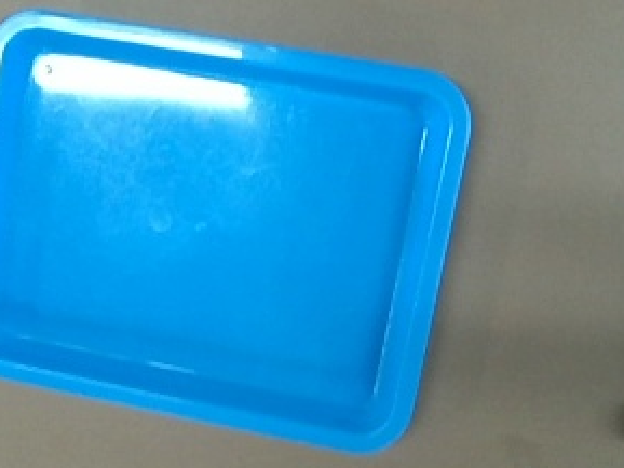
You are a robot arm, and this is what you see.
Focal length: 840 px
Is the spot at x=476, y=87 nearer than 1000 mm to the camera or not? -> yes
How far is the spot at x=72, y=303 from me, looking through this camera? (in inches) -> 23.8 in
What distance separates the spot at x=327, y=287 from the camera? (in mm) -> 601 mm
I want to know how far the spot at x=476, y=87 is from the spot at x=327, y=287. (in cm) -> 17.1 cm
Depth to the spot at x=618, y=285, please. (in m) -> 0.599 m
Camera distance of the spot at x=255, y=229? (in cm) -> 59.6 cm
